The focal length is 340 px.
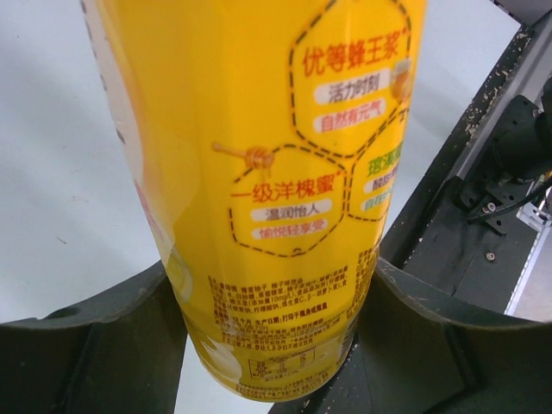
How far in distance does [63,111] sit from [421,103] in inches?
15.97

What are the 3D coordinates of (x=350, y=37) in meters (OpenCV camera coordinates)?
(0.011, -0.026, 0.051)

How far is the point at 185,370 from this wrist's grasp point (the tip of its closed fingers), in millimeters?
200

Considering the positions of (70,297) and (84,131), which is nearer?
(70,297)

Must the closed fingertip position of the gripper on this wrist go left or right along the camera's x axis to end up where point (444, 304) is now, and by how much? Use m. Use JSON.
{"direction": "right", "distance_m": 0.042}

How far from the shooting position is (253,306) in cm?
8.3

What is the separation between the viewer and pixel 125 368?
0.079m

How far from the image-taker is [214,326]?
0.303 ft

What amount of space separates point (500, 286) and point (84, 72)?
50.2 centimetres

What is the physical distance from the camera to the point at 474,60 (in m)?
0.464

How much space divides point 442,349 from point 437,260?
330 millimetres

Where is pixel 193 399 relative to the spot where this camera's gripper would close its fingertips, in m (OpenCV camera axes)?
(-0.071, 0.144, 0.134)

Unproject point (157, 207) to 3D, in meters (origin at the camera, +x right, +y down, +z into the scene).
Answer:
(-0.026, 0.000, 0.073)

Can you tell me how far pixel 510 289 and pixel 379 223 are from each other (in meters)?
0.378

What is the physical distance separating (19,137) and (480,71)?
559mm

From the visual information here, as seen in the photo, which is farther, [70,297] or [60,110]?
[60,110]

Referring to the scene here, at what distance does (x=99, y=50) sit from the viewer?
5.8 centimetres

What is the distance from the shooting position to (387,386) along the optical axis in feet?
0.327

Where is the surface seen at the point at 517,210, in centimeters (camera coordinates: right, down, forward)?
(28.5, 0.0, 39.7)

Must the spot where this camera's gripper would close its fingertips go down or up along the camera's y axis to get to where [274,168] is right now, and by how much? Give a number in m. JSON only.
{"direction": "up", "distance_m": 0.025}

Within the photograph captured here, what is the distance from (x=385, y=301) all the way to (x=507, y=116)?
44.6 centimetres

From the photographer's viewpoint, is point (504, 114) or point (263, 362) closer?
point (263, 362)

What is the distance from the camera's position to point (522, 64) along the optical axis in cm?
48.8

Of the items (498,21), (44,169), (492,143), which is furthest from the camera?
(498,21)

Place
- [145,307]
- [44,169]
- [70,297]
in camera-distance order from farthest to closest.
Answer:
[44,169], [70,297], [145,307]

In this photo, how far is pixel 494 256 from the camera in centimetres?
37.5

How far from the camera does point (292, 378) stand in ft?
0.355
